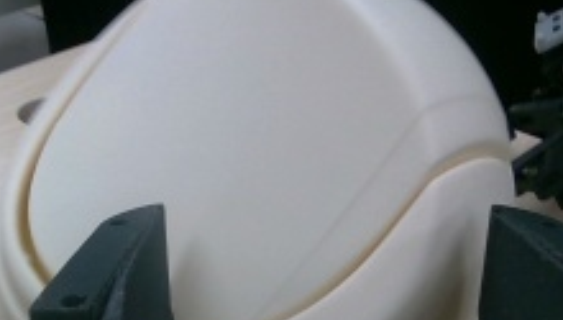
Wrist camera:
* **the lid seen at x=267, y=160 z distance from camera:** 12 centimetres.
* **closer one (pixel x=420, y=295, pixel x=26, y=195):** Pixel x=420, y=295.
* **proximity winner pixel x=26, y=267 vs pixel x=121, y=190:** Pixel x=26, y=267.
